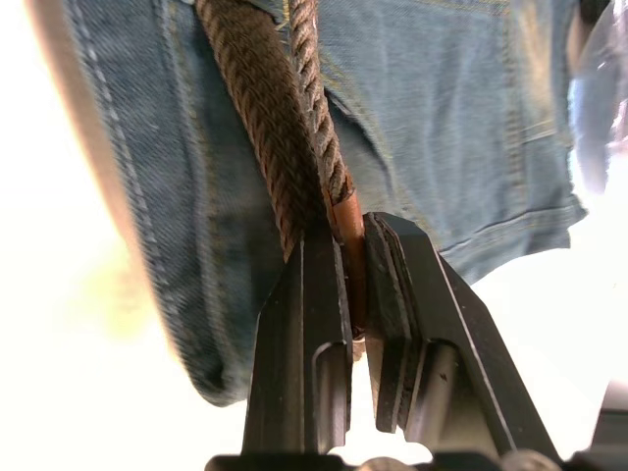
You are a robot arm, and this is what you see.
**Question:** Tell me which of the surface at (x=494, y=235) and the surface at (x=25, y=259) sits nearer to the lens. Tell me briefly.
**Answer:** The surface at (x=25, y=259), it seems.

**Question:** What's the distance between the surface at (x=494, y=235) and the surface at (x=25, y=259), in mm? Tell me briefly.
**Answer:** approx 242mm

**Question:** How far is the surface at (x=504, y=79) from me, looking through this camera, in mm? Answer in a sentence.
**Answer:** Its depth is about 263mm.

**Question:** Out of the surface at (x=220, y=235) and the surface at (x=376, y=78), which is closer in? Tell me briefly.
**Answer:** The surface at (x=220, y=235), it seems.

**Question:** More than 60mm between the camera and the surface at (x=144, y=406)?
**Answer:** Yes

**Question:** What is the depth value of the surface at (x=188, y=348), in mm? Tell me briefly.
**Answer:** 104mm from the camera.

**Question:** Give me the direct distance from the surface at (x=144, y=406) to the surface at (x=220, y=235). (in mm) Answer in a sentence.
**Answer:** My estimate is 49mm.

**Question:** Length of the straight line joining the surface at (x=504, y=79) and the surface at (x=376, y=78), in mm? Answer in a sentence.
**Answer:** It comes to 150mm.

